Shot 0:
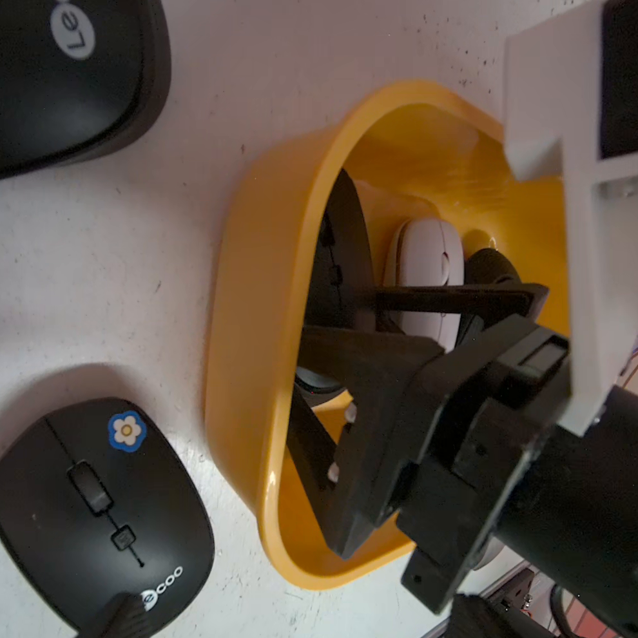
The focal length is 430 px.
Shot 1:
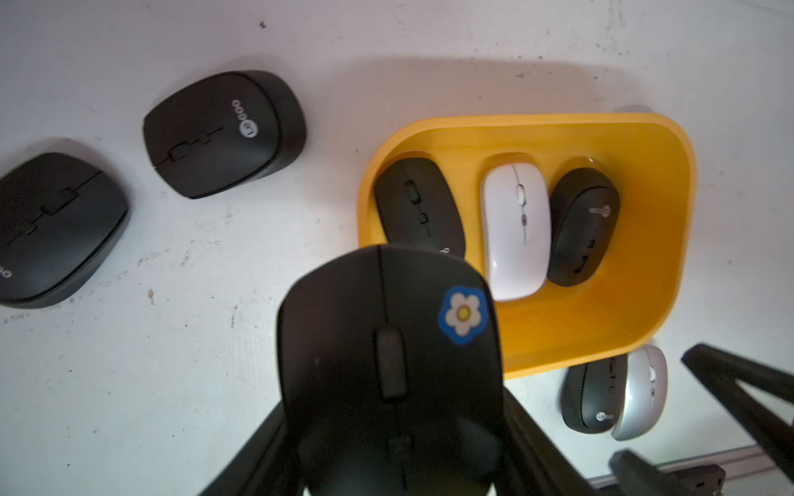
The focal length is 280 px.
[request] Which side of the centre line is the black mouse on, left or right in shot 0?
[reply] Left.
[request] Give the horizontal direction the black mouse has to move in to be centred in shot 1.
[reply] Right.
